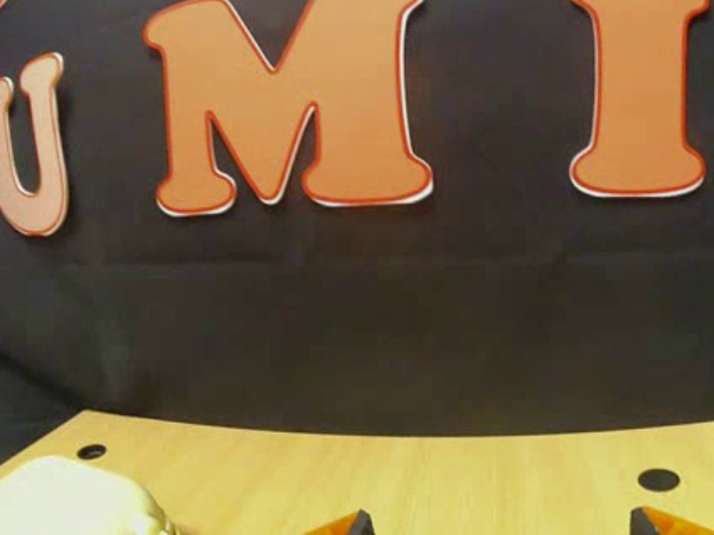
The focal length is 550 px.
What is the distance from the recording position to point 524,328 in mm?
636

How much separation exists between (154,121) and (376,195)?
0.999 feet

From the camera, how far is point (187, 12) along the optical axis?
579 millimetres

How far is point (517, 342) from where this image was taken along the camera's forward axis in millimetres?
644

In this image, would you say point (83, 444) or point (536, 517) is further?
point (83, 444)

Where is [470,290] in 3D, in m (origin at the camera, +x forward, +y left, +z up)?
(0.632, -0.131, -0.028)

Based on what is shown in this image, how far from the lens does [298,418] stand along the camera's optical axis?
2.553 ft

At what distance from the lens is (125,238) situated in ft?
2.38

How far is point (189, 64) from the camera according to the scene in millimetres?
600

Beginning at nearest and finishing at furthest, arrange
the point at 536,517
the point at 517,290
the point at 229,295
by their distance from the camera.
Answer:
1. the point at 536,517
2. the point at 517,290
3. the point at 229,295

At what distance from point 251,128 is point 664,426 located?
0.69m

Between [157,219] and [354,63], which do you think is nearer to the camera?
[354,63]

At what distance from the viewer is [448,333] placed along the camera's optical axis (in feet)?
2.17

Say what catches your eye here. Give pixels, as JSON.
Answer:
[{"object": "suitcase", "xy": [56, 508]}]

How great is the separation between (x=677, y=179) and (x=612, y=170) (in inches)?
3.03

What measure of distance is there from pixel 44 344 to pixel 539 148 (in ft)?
2.81

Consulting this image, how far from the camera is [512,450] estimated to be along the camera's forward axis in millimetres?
675

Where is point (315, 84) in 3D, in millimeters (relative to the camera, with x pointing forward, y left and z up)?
(576, 51, 224)
